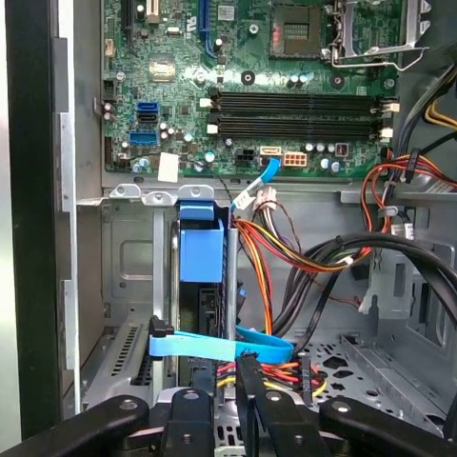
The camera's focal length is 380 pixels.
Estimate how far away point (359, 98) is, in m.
0.319
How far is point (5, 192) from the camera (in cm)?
34.8
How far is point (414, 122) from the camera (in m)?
0.315
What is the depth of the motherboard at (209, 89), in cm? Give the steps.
Physical span ≈ 25.0 cm
Edges: (103, 89), (394, 89)
Span in pixels = 394 - 103 = 291 px
Depth = focal length * physical span / span in pixels = 380 * 25.0 / 291 = 32.6 cm
